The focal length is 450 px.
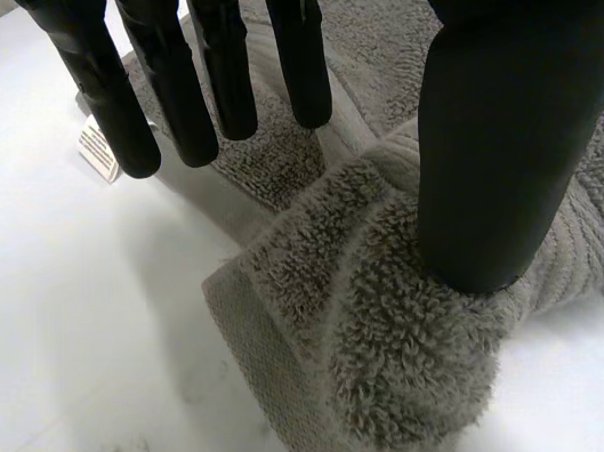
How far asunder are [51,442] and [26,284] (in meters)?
0.089

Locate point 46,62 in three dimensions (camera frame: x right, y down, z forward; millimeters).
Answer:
(-223, -143, 380)

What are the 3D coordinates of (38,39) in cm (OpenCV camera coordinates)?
(-25.7, -18.2, 42.3)

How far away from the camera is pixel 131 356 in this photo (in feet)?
0.545

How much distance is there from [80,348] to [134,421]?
0.044m

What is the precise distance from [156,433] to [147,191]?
12.4cm

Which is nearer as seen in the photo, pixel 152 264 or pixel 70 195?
pixel 152 264

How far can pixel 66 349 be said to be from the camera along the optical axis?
178mm

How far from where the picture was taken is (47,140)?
0.294 meters

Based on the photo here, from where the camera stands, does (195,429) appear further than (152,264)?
No

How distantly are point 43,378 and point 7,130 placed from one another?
0.230 meters

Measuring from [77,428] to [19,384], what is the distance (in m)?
0.040

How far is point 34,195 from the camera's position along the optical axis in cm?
25.9

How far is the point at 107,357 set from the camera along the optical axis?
0.169m

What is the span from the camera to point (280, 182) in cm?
20.0

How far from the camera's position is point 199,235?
0.200 meters

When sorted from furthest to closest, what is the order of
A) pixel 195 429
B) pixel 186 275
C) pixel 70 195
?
pixel 70 195, pixel 186 275, pixel 195 429

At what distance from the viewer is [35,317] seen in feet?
0.645

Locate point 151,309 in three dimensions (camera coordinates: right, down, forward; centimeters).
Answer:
(-6.0, 3.4, 17.9)

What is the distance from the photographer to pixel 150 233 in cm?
20.9

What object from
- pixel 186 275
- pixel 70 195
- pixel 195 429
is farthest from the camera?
pixel 70 195

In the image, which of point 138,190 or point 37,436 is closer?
point 37,436

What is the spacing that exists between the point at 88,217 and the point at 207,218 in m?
0.074
